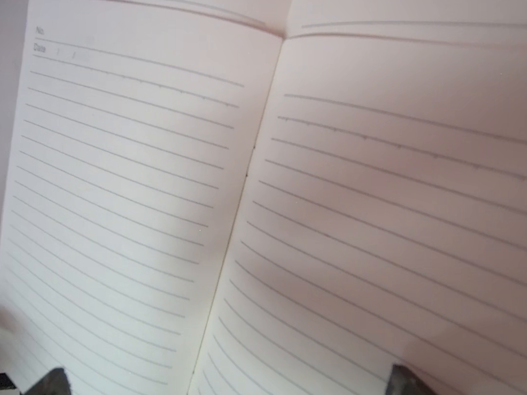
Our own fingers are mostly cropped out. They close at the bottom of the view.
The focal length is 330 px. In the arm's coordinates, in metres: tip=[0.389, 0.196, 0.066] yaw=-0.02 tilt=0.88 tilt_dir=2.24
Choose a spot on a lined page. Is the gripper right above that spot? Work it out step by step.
Lined page: at (143, 85)
Going straight down, the gripper lands at: (300, 354)
Gap right in the image ≈ -0.052 m
Gap up in the image ≈ 0.106 m
Image right, in the arm's axes = (cos(yaw), sin(yaw)) = (cos(-0.02), sin(-0.02)) = (1.000, -0.020)
Image up, in the arm's axes = (-sin(yaw), cos(yaw)) = (0.020, 1.000)
Move = gap right × image right + gap up × image up = -0.052 × (1.000, -0.020) + 0.106 × (0.020, 1.000) = (-0.050, 0.107) m
Target = tip + move = (0.389, 0.196) + (-0.050, 0.107) = (0.339, 0.303) m
Length of the move = √((-0.050)² + 0.107²) = 0.118 m
Lined up (within 0.02 m)? 0.118 ≥ 0.02, so no
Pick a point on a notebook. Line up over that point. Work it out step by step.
Notebook: at (359, 149)
Going straight down, the gripper lands at: (300, 354)
Gap right in the image ≈ 0.031 m
Gap up in the image ≈ 0.070 m
Image right, in the arm's axes = (cos(yaw), sin(yaw)) = (cos(-0.02), sin(-0.02)) = (1.000, -0.020)
Image up, in the arm's axes = (-sin(yaw), cos(yaw)) = (0.020, 1.000)
Move = gap right × image right + gap up × image up = 0.031 × (1.000, -0.020) + 0.070 × (0.020, 1.000) = (0.032, 0.069) m
Target = tip + move = (0.389, 0.196) + (0.032, 0.069) = (0.421, 0.265) m
Length of the move = √(0.032² + 0.069²) = 0.076 m
Lined up before moving (within 0.02 m)? 0.076 ≥ 0.02, so no
